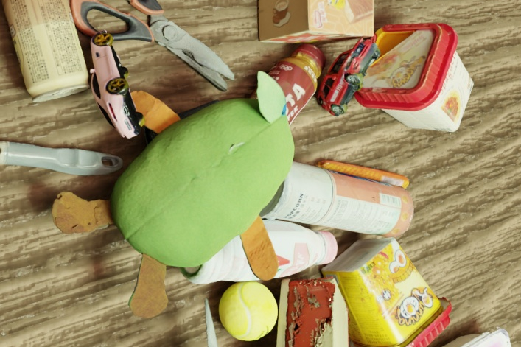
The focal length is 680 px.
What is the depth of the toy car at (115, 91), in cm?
63.8
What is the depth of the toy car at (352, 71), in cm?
78.5
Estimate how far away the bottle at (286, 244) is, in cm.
75.9
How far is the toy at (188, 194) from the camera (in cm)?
65.1
